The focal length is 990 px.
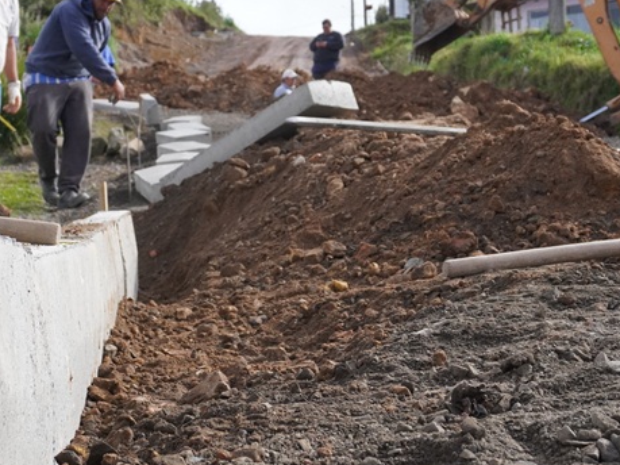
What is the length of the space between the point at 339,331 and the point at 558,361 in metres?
1.00

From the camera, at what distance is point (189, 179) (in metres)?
8.02

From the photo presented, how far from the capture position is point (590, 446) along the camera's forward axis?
220cm

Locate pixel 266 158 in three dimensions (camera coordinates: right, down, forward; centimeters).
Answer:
(-33, -56, 748)

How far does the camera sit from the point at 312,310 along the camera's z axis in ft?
13.2

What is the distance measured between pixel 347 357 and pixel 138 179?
5.62m

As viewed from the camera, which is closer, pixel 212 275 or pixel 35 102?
pixel 212 275

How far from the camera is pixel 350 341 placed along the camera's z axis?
3.39 metres

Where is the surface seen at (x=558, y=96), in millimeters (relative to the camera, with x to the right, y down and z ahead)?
(3650, -2005, 14880)

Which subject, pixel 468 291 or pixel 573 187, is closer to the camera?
pixel 468 291

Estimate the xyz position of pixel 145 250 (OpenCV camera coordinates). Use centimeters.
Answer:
(-116, 13, 696)

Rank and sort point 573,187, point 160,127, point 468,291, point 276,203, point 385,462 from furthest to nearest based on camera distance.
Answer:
point 160,127, point 276,203, point 573,187, point 468,291, point 385,462

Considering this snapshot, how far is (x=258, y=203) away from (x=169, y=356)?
2895 millimetres

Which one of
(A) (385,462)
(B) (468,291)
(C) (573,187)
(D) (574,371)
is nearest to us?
(A) (385,462)

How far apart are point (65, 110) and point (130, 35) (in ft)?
83.8

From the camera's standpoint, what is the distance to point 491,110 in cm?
1223

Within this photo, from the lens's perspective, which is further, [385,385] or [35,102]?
[35,102]

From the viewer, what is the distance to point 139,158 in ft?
34.2

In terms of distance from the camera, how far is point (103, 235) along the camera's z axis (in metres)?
4.14

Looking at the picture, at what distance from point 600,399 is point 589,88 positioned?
12.5 metres

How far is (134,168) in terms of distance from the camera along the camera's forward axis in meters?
10.3

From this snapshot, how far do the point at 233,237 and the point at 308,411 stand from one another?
3433mm

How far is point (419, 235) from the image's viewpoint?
472cm
